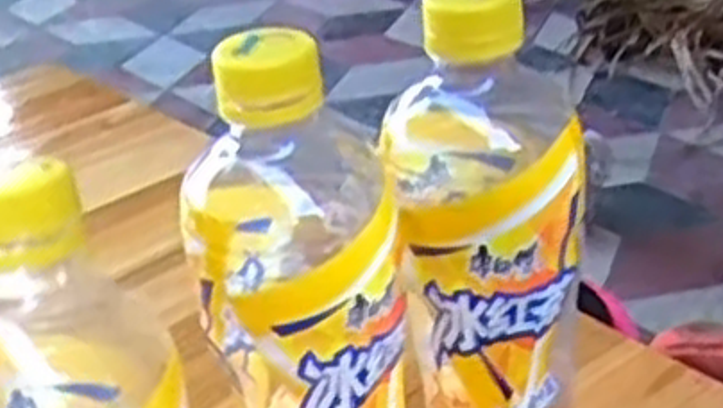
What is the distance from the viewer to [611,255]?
4.390ft

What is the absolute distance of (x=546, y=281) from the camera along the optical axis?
0.382 metres

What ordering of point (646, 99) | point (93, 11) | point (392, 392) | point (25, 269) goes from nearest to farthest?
point (25, 269), point (392, 392), point (646, 99), point (93, 11)

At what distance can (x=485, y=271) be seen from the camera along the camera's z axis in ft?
1.237

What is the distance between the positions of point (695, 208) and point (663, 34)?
17.29 inches

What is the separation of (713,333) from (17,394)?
0.896 meters

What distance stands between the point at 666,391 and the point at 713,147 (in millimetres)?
1079

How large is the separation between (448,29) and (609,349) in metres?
0.254

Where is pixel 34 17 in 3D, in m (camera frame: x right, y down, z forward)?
(-0.590, -0.337, 2.200)

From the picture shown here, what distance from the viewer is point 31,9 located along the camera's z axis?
7.313 ft

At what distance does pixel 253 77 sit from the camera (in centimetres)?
33.6

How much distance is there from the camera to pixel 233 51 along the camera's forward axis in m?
0.341

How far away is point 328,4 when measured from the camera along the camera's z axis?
2202mm

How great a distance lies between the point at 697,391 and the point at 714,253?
0.829 m

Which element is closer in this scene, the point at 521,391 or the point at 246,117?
the point at 246,117

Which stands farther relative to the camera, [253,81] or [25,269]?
[253,81]

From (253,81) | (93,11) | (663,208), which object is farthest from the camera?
(93,11)

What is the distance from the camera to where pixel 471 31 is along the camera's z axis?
0.360 m

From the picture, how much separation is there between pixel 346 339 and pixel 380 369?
0.067 feet

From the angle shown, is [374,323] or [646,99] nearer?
[374,323]

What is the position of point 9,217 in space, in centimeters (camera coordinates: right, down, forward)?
(-8.1, 0.3, 27.8)

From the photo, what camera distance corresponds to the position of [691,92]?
65.36 inches

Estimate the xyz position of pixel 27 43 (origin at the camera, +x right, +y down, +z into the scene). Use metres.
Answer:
(-0.576, -0.276, 2.100)
